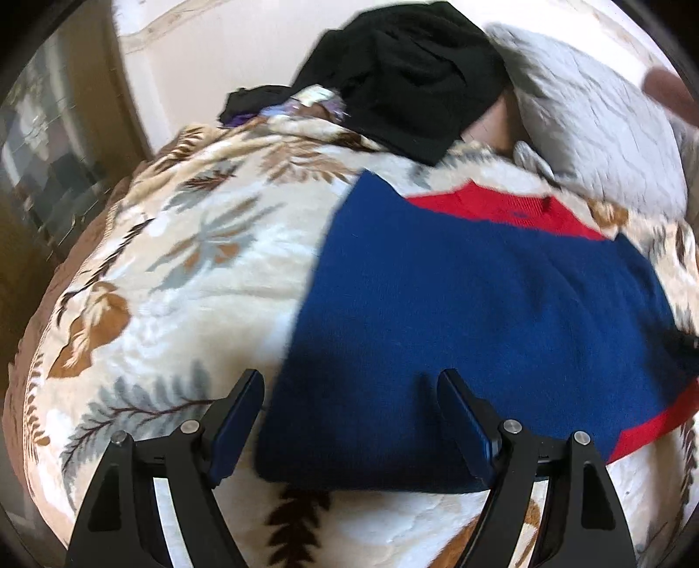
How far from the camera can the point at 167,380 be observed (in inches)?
6.06

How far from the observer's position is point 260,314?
17.8 cm

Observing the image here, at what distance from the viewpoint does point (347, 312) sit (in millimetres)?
153

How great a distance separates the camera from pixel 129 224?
0.315 meters

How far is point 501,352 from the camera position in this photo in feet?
0.431

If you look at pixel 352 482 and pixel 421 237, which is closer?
pixel 352 482

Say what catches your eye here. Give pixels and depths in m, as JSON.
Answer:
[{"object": "leaf-patterned blanket", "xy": [183, 271], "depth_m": 0.225}]

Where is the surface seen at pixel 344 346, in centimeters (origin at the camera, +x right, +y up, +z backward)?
(-0.2, -2.4, -14.2)

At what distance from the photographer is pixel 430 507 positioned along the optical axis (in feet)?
0.351

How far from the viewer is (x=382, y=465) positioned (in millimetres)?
104

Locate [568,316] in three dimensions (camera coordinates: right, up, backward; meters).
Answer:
(0.150, -0.011, -0.138)

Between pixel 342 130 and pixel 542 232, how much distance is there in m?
0.313

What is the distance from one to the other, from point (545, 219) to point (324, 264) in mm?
266

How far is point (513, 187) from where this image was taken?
0.297 metres

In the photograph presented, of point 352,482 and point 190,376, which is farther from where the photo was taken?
point 190,376

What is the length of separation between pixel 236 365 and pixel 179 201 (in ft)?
1.049

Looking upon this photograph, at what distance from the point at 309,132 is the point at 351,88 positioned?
0.528 feet

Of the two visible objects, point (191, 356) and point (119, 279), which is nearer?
point (191, 356)
